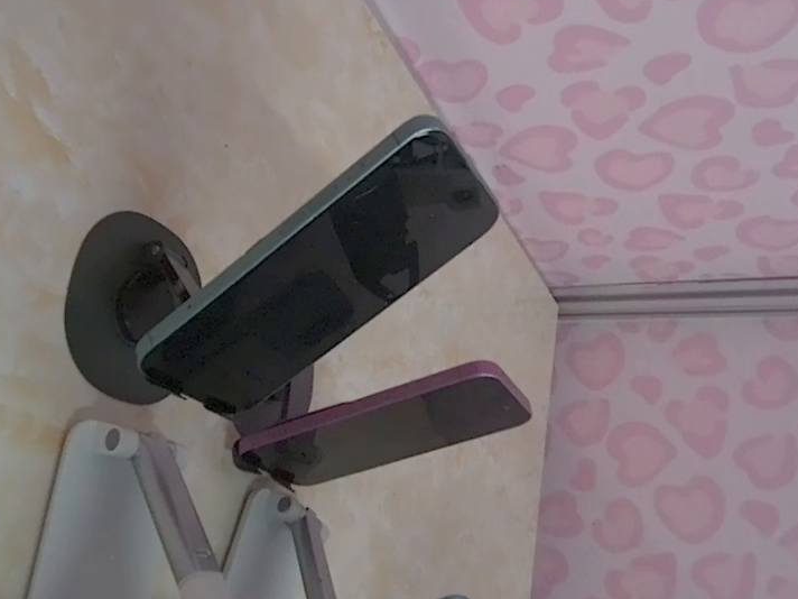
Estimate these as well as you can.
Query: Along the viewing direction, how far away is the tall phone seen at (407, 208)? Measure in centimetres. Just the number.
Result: 27.9
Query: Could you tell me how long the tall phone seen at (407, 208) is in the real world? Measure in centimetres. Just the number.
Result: 14.5
